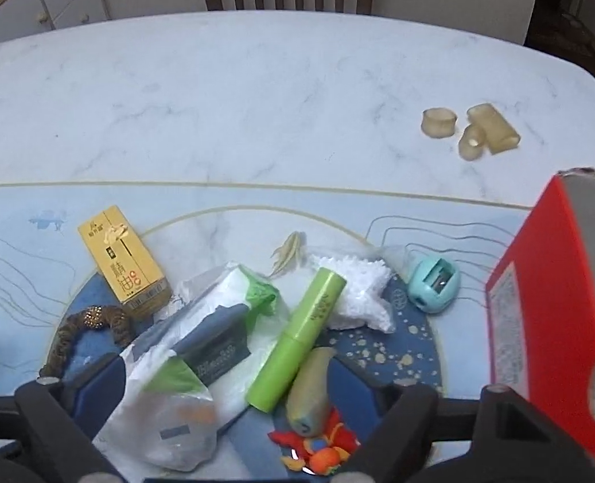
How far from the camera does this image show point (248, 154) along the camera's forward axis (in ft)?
1.095

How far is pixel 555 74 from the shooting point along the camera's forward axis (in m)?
0.430

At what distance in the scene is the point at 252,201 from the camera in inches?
12.04

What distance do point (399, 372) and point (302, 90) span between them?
0.869 feet

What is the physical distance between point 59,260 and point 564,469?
312 mm

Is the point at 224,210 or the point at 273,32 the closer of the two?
the point at 224,210

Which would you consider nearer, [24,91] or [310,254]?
[310,254]

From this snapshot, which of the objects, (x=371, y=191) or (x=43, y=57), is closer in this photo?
(x=371, y=191)

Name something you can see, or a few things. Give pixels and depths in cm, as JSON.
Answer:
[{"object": "red box", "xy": [547, 330], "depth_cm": 17.5}]

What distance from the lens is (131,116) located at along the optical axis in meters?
0.366

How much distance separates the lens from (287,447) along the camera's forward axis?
20.3 centimetres

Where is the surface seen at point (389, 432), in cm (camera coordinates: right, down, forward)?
(1.8, 3.5, 7.3)

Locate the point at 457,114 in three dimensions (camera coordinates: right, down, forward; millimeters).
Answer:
(153, -118, 369)

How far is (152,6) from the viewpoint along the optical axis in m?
1.064

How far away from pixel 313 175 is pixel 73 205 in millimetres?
190

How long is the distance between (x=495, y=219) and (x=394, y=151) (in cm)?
9.8

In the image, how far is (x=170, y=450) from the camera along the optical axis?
0.619 ft

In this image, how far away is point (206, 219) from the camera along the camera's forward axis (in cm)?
29.7
